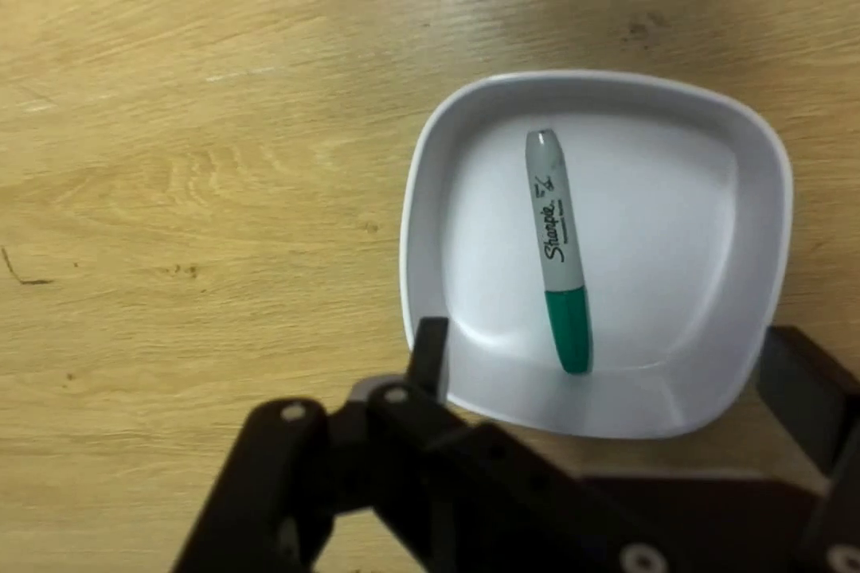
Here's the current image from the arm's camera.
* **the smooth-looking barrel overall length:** 14.4 centimetres
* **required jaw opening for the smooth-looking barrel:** 2.3 centimetres
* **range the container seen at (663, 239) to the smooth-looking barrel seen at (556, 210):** 6.2 centimetres
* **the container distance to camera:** 32.7 centimetres
